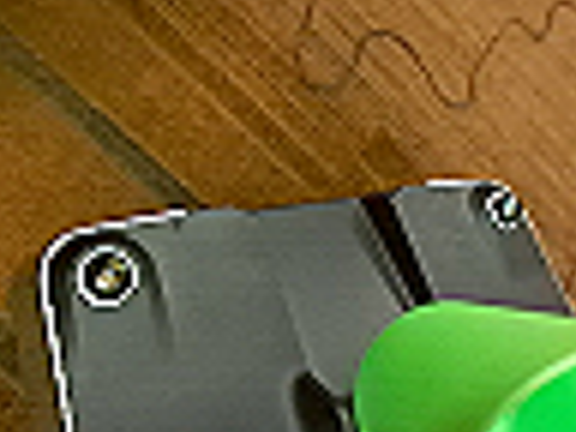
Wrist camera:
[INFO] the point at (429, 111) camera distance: 119.2 centimeters.
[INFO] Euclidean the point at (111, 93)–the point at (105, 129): 6.6 centimeters.
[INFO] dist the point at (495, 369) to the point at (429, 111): 108.4 centimeters.
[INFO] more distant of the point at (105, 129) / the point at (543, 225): The point at (543, 225).
